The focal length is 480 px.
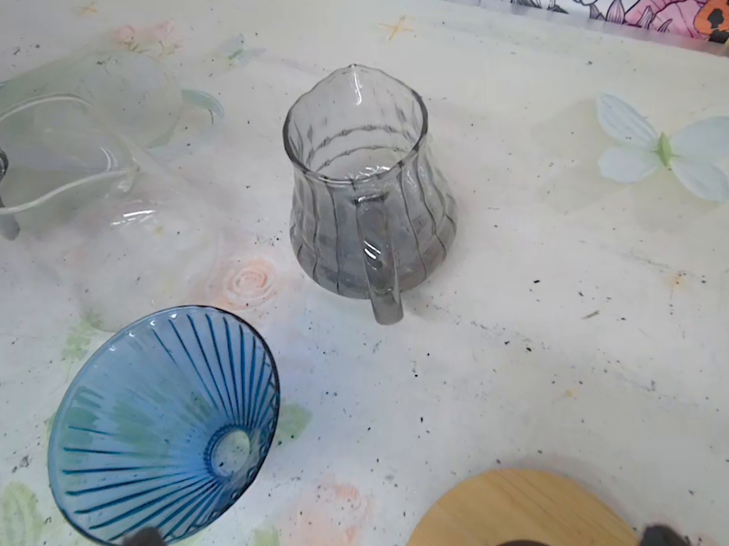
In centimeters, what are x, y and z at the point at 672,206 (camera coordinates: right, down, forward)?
(21.1, -4.2, 31.0)

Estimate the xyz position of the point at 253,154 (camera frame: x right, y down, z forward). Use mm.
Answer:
(-86, -86, 388)

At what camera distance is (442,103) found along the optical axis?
0.389 metres

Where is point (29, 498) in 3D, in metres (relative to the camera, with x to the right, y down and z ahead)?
(-0.185, 0.118, 0.281)

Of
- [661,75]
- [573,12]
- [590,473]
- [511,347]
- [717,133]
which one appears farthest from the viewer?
[573,12]

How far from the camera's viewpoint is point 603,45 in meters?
0.397

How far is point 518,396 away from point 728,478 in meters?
0.110

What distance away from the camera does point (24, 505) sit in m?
0.279

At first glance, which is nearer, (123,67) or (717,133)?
(717,133)

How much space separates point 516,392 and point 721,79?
0.989ft

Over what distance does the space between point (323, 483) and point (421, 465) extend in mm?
54

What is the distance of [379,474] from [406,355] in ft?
0.213

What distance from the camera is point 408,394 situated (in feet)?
0.904

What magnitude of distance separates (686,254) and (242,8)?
1.475 ft

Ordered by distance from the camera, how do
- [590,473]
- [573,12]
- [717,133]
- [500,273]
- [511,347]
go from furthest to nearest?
[573,12] → [717,133] → [500,273] → [511,347] → [590,473]

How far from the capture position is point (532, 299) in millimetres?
292

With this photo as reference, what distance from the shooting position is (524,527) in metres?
0.211

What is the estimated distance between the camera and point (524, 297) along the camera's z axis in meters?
0.294

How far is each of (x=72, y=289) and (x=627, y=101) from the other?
1.409 feet

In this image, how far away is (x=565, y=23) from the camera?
42.7 cm

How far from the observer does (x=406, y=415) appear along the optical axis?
10.61 inches

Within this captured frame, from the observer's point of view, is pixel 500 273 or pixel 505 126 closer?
pixel 500 273

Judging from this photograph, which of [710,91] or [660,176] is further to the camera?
[710,91]
